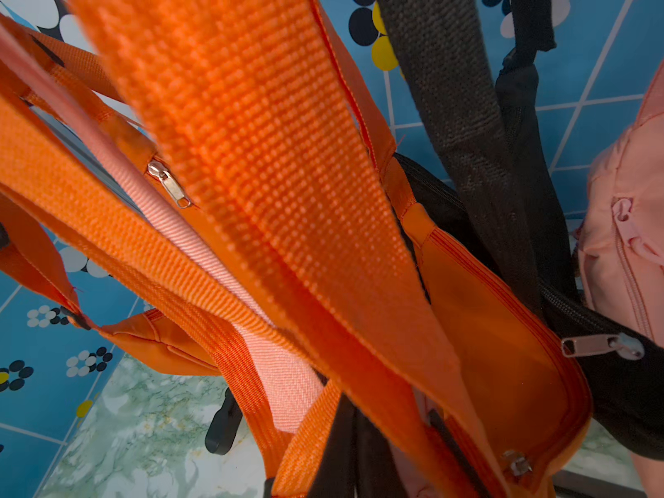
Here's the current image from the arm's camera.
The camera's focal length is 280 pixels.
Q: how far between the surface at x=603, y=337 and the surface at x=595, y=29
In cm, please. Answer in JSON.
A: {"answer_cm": 26.9}
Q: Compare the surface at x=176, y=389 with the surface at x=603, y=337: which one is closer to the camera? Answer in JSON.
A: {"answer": "surface at x=603, y=337"}
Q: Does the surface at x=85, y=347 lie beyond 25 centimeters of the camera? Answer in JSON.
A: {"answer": true}
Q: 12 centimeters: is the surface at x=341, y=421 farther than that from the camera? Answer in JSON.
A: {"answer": false}
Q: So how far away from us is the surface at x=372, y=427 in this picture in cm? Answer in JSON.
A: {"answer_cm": 6.6}
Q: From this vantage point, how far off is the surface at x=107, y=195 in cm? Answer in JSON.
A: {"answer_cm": 7.9}
